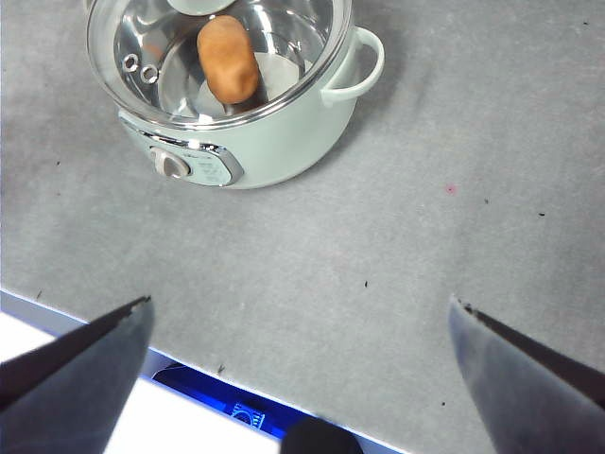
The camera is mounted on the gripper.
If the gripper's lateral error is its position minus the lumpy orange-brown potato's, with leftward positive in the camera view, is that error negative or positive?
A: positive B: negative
B
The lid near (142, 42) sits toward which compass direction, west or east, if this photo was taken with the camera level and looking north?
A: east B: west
B
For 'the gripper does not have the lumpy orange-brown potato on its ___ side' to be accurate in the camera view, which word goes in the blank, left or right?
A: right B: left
A
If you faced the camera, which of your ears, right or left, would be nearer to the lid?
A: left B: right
B
